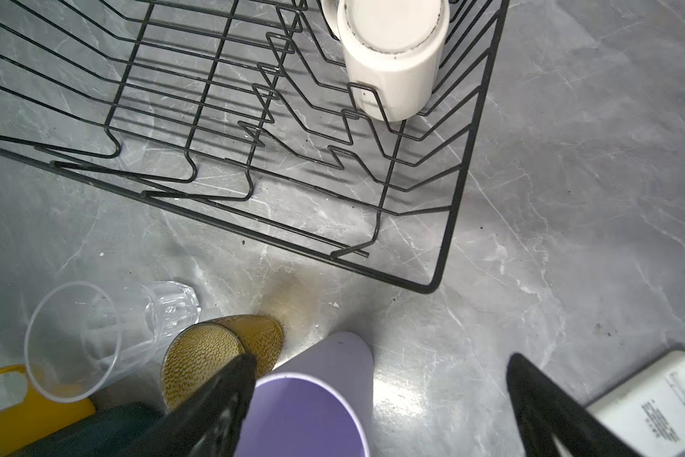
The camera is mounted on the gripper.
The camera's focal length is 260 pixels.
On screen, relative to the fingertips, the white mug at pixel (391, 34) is higher.
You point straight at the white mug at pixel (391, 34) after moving 0.013m to the right and 0.116m up.
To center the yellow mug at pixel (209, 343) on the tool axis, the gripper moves 0.128m to the left and 0.081m down.
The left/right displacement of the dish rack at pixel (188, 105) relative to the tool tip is 0.227m to the left.
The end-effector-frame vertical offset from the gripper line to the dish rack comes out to 0.064m up.
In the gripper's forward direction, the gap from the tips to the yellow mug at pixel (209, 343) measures 0.076m.
